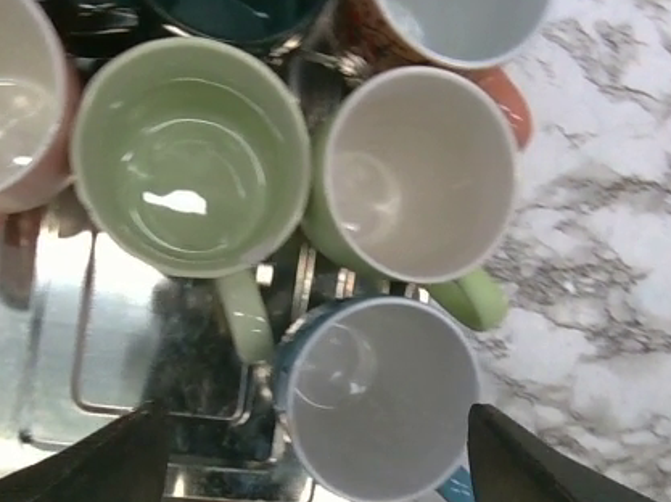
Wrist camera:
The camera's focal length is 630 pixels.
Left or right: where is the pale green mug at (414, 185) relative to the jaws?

right

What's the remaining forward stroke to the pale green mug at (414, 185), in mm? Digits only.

187

